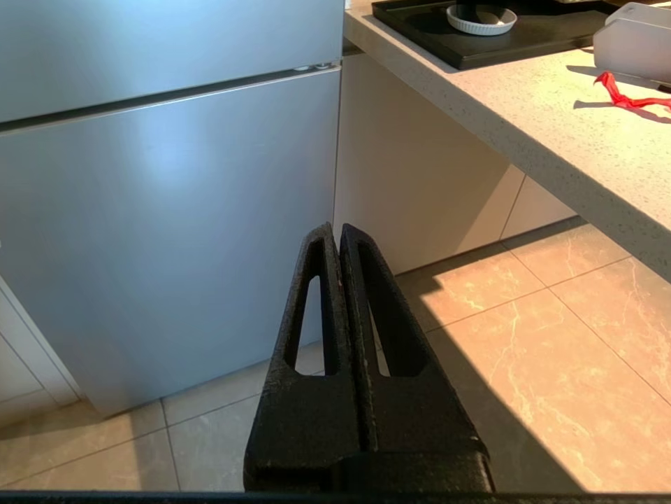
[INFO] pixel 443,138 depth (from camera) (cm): 105.6
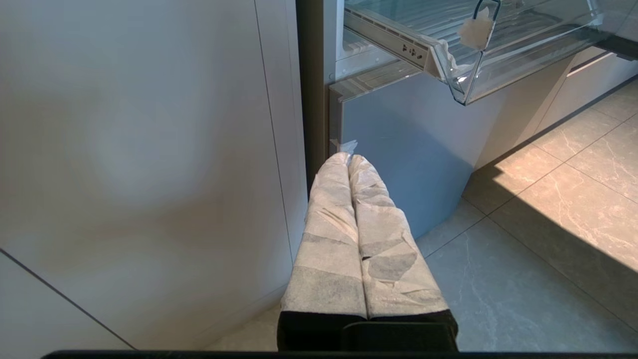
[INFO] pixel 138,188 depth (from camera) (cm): 55.9
